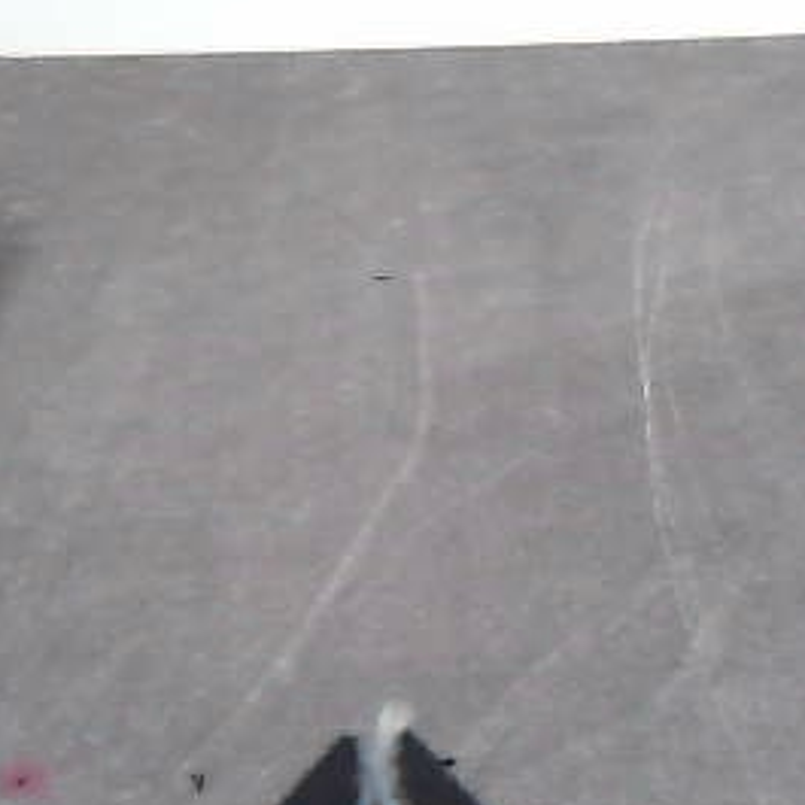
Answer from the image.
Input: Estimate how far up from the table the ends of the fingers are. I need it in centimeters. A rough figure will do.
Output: 11 centimeters.
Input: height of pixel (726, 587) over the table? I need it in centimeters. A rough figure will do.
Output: 0 centimeters.
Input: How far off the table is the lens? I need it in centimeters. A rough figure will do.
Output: 21 centimeters.
